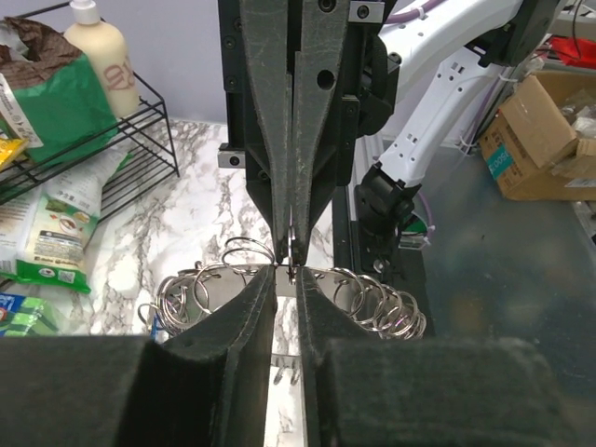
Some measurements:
> How far is the surface at (292, 248) located from the surface at (451, 180)?
74.0 cm
> depth of the surface at (292, 248)
14.6 cm
> Give me the direct distance from the surface at (362, 252) to the surface at (397, 91).
35.1 cm
> Which sits further from the lens, the surface at (320, 257) or the surface at (466, 101)?
the surface at (320, 257)
> Can you tell how far the surface at (266, 215) is from the camera?
18.2 cm
> Compute the depth of the surface at (362, 252) in camera coordinates.
64.5 cm
> distance from the surface at (266, 215) to the surface at (320, 257)?
46.0 cm
